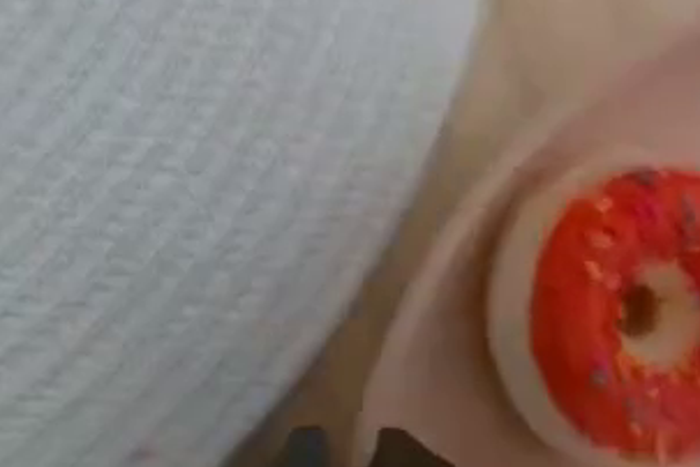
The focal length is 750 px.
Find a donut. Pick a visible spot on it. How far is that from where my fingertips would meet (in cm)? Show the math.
Where the fingertips would meet: at (357, 464), depth: about 10.9 cm
Donut: at (636, 297), depth: about 12.1 cm
Forward = object depth - fingertip depth = 12.1 - 10.9 = 1.2 cm
Right of the fingertips: about 4.6 cm
Down from the fingertips: about -2.5 cm
Straight-line distance = sqrt(forward^2 + right^2 + down^2) = sqrt(1.2^2 + 4.6^2 + (-2.5)^2) = 5.4 cm
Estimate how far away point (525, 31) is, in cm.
13.5
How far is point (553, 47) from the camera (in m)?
0.136
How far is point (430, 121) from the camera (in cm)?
12.9
